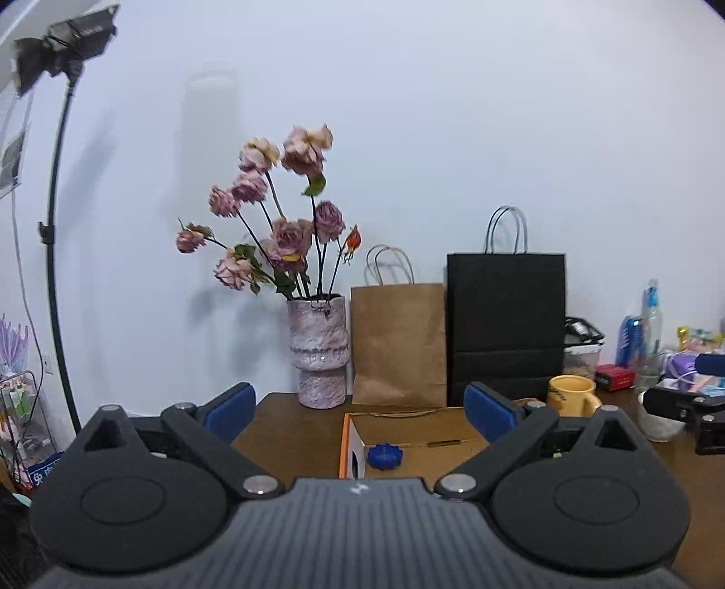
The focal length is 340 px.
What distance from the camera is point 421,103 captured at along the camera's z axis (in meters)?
0.714

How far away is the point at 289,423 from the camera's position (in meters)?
0.642

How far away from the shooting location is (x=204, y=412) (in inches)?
4.05

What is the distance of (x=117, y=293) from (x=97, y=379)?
1.201 ft

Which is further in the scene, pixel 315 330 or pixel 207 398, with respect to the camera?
pixel 207 398

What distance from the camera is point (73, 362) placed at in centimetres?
95.2

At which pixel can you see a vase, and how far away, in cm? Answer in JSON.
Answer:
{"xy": [318, 349], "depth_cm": 68.4}

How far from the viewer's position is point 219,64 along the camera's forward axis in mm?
755

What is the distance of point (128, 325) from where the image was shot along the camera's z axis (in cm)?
88.7

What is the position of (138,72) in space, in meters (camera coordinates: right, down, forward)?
(-0.784, -0.810, 0.784)

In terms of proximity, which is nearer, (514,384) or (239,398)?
(239,398)

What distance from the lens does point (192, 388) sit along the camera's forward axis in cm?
88.0

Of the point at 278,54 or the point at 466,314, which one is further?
the point at 278,54

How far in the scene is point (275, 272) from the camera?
68.3 centimetres

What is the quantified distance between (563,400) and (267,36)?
1.168 m

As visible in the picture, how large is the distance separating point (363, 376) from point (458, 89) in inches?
29.02

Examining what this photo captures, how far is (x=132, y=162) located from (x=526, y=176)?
113.2 centimetres

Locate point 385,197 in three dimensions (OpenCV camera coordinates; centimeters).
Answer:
(5.6, -24.1, 75.4)

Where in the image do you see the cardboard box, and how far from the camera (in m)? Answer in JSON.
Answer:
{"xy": [422, 446], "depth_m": 0.531}
